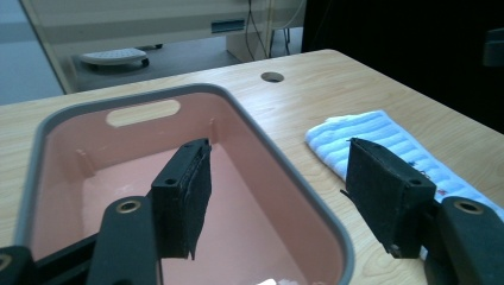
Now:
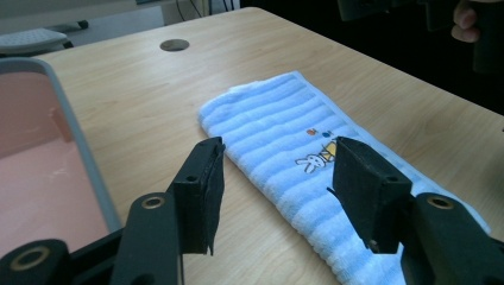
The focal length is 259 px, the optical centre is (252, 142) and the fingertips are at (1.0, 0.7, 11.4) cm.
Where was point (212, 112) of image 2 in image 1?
[318, 135]
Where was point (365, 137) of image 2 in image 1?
[444, 169]
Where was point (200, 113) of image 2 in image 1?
[307, 134]
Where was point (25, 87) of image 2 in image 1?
[200, 102]
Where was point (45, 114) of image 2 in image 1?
[206, 122]
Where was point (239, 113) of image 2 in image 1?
[339, 138]
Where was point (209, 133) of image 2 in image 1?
[317, 151]
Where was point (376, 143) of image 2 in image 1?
[453, 175]
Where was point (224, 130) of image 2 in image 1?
[330, 149]
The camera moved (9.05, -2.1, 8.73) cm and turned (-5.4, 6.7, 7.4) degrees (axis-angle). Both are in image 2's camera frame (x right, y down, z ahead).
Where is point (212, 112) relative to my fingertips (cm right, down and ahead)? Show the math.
Same point in image 1: (318, 135)
Lens distortion: small
Corrected for the turn = (318, 135) rotated by (5.4, -6.7, -7.4) degrees = (284, 104)
Disparity in x = 284 − 212 = 72 px
Pixels from centre = 284 − 252 = 32 px
Depth = (focal length × move right − pixels from centre × move ahead) ÷ disparity = (259 × 9.05 − 32 × 8.73) ÷ 72 = (2343.95 − 279.36) ÷ 72 = 2064.59 ÷ 72 = 28.7 cm
Right of the camera = (x − centre x) × depth ÷ focal length = (212 − 252) × 28.7 ÷ 259 = -4.4 cm
Down from the camera = (y − centre y) × depth ÷ focal length = (112 − 142) × 28.7 ÷ 259 = -3.3 cm
Offset = (right, down, depth) − fingertips = (-4.4, -3.3, 28.7) − (1.0, 0.7, 11.4) = (-5.4, -4.0, 17.3) cm
Would the fingertips close on that exact spot? no
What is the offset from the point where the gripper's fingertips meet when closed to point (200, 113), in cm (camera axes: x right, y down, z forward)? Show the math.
Same point in image 1: (307, 134)
Lens distortion: small
Corrected for the turn = (307, 134) rotated by (5.4, -6.7, -7.4) degrees = (273, 105)
Disparity in x = 273 − 200 = 73 px
Pixels from centre = 273 − 252 = 21 px
Depth = (focal length × move right − pixels from centre × move ahead) ÷ disparity = (259 × 9.05 − 21 × 8.73) ÷ 73 = (2343.95 − 183.33) ÷ 73 = 2160.62 ÷ 73 = 29.6 cm
Right of the camera = (x − centre x) × depth ÷ focal length = (200 − 252) × 29.6 ÷ 259 = -5.9 cm
Down from the camera = (y − centre y) × depth ÷ focal length = (113 − 142) × 29.6 ÷ 259 = -3.3 cm
Offset = (right, down, depth) − fingertips = (-5.9, -3.3, 29.6) − (1.0, 0.7, 11.4) = (-6.9, -4.0, 18.2) cm
Would the fingertips close on that exact spot? no
